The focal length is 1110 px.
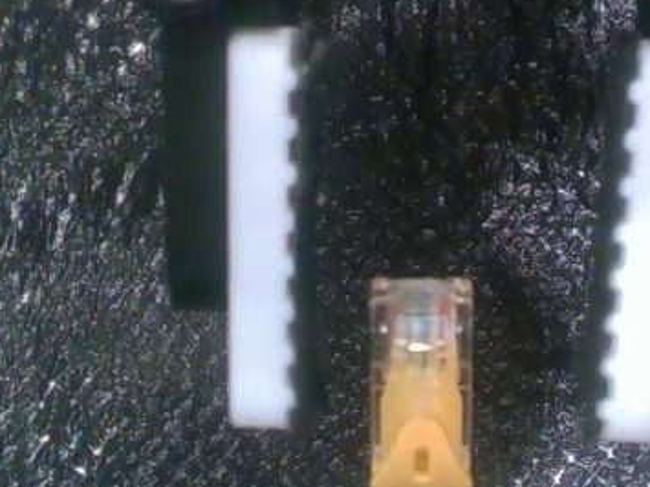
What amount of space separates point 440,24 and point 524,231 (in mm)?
79

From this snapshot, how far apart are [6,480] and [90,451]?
0.107 feet

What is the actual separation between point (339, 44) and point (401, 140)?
0.04 metres

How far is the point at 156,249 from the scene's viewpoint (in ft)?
1.33

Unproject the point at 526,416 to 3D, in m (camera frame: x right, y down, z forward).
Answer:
(0.071, 0.061, 0.389)

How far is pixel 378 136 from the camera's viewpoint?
398 millimetres

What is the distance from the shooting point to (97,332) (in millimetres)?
410

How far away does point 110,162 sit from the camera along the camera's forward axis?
0.41 metres

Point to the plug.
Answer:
(420, 332)

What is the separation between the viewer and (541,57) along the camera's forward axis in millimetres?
392

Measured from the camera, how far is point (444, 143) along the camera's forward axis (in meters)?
0.40

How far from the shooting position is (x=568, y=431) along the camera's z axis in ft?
1.27

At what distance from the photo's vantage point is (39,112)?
1.352 ft

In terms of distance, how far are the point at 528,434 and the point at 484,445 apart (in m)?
0.02

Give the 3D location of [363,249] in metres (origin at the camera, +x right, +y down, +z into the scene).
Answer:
(0.014, 0.002, 0.398)
